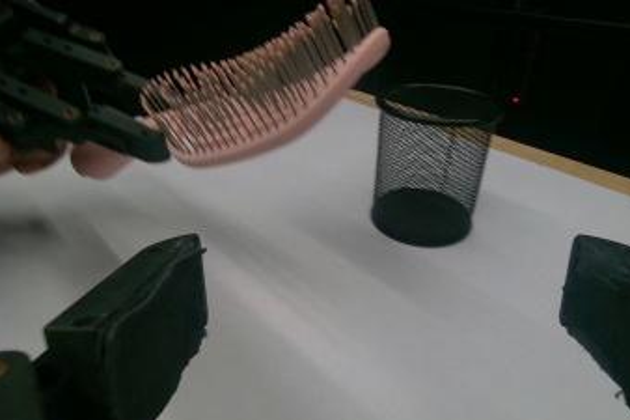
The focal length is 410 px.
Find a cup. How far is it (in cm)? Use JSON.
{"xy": [416, 210], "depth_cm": 29.2}
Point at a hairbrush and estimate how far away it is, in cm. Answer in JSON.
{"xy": [232, 107], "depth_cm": 18.7}
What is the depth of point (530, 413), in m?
0.193
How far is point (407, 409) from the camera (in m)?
0.193
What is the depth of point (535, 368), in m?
0.214
